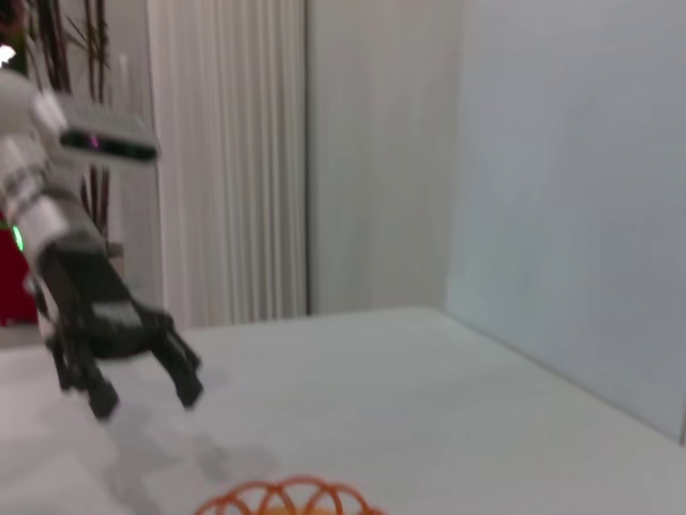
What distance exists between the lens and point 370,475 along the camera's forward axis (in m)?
0.506

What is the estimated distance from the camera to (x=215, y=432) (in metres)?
0.571

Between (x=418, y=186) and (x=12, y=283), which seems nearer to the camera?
(x=418, y=186)

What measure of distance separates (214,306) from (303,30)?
0.740 metres

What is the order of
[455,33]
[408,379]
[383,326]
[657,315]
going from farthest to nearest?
[455,33]
[383,326]
[408,379]
[657,315]

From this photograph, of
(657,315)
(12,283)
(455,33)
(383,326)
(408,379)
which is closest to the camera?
(657,315)

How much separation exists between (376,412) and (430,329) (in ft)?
0.862

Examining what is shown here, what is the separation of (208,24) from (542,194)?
1.088 m

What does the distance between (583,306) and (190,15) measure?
1208 mm

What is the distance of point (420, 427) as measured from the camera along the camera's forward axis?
58.5 centimetres

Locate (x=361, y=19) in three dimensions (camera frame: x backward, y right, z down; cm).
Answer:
(-135.8, 2.5, -49.7)

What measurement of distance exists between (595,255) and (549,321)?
0.103 metres

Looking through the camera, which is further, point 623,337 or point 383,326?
point 383,326

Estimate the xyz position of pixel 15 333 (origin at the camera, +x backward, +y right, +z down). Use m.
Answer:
(-2.716, -1.385, 0.308)

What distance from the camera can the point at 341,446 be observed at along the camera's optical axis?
550 mm

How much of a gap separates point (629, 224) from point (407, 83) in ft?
2.187

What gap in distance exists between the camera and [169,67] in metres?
1.534

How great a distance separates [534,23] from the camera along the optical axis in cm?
72.3

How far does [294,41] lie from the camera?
160.7 centimetres

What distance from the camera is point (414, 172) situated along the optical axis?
3.896 feet

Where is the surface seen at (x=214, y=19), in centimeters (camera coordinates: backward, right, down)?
(-153.5, -31.6, -56.0)

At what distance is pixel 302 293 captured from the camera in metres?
1.794
